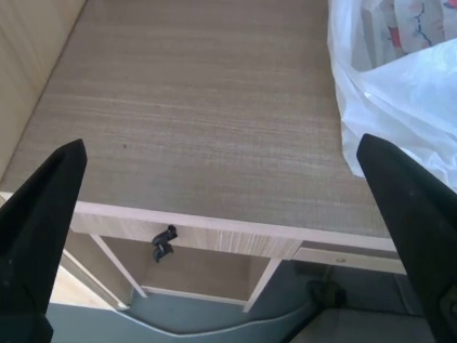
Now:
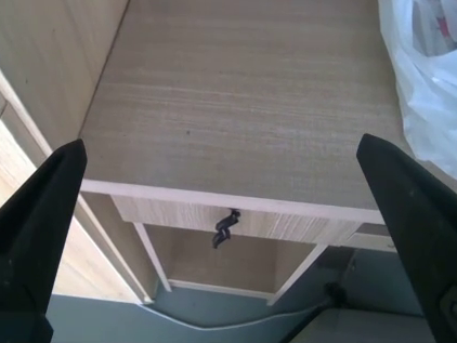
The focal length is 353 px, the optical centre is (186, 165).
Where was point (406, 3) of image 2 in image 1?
[346, 16]
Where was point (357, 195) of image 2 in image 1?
[291, 212]
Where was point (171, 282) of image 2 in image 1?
[146, 289]
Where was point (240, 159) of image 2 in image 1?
[175, 174]
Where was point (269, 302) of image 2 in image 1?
[244, 308]
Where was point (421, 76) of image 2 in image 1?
[356, 91]
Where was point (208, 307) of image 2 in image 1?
[183, 314]
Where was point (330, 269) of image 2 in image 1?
[308, 277]
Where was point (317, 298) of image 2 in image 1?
[294, 305]
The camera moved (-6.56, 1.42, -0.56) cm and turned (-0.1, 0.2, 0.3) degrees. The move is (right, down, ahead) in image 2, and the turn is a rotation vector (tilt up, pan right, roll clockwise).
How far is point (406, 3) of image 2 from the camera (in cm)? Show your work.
Same point in image 1: (346, 16)
Lens distortion: small
Without the rotation = (346, 16) rotated by (0.1, -0.2, -0.3) degrees = (344, 15)
Shift in x = 344 - 406 = -62 px
Pixels from centre = 344 - 186 = 158 px
Depth = (focal length * move right - pixels from centre * move ahead) / shift = (353 * (-6.56) - 158 * (-0.56)) / (-62) = (-2315.68 - (-88.48)) / (-62) = -2227.2 / (-62) = 35.9 cm
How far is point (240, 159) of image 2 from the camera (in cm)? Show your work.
Same point in image 1: (175, 174)
Lens distortion: small
Without the rotation = (175, 174) rotated by (0.1, -0.2, -0.3) degrees = (174, 173)
Shift in x = 174 - 240 = -66 px
Pixels from centre = 174 - 186 = -12 px
Depth = (focal length * move right - pixels from centre * move ahead) / shift = (353 * (-6.56) - (-12) * (-0.56)) / (-66) = (-2315.68 - 6.72) / (-66) = -2322.4 / (-66) = 35.2 cm
